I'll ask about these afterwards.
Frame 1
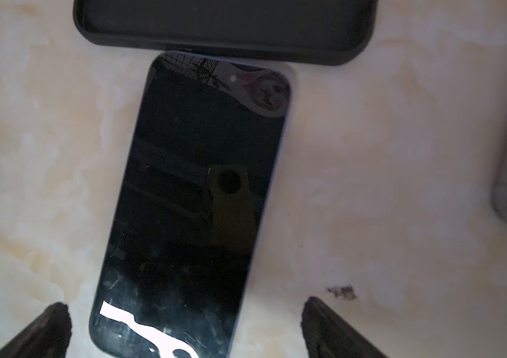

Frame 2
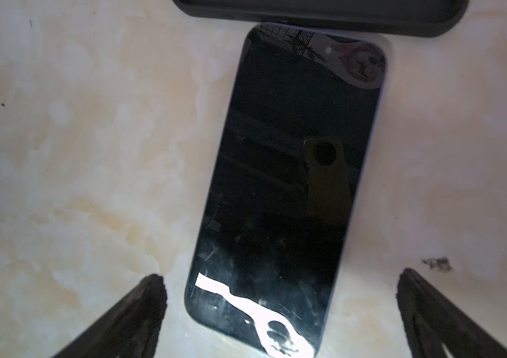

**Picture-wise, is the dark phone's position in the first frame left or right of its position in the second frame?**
left

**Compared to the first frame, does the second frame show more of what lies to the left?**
yes

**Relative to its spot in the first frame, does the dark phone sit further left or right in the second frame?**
right

